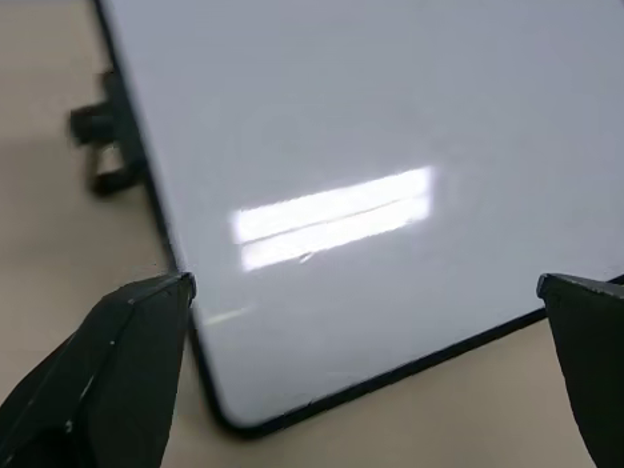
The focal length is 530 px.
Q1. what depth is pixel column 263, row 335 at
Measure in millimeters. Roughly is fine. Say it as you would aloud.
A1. one hundred seventy-two millimetres

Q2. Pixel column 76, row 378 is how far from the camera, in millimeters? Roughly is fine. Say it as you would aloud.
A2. sixty-four millimetres

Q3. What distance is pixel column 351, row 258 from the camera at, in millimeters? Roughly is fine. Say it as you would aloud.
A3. one hundred ninety-one millimetres

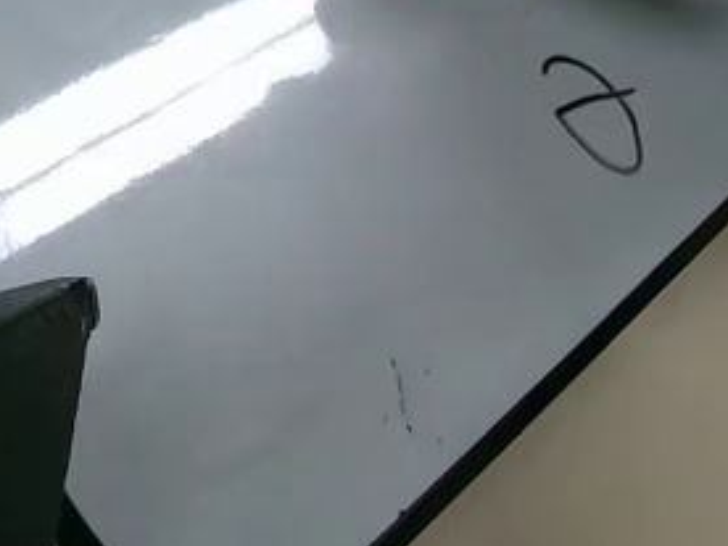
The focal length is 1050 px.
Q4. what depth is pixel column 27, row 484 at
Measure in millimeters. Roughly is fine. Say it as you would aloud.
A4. eighty-six millimetres

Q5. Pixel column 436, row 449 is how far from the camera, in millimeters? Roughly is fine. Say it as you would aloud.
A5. one hundred eighty-eight millimetres

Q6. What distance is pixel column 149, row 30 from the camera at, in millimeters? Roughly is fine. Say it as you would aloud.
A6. one hundred seventy-nine millimetres

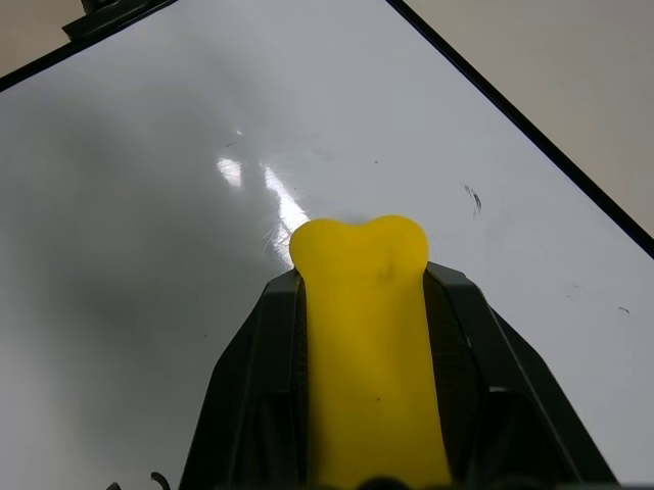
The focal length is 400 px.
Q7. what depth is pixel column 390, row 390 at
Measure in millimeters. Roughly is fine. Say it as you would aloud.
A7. eighty-one millimetres

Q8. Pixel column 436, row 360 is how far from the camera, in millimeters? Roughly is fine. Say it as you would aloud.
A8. eighty-one millimetres

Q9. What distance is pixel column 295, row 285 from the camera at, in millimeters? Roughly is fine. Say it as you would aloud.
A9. eighty-eight millimetres

